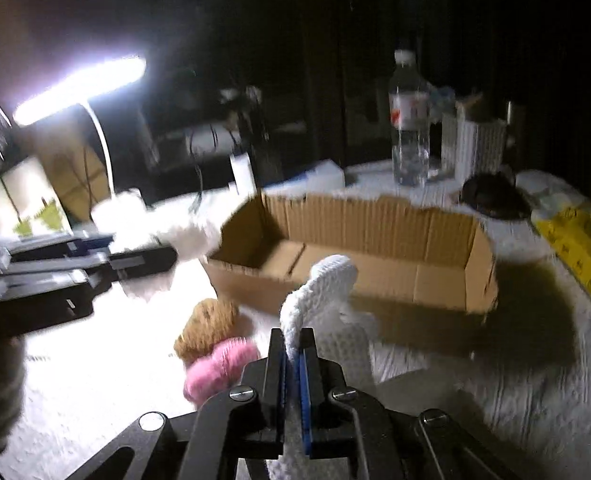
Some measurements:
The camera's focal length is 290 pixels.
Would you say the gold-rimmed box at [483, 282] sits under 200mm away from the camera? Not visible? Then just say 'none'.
none
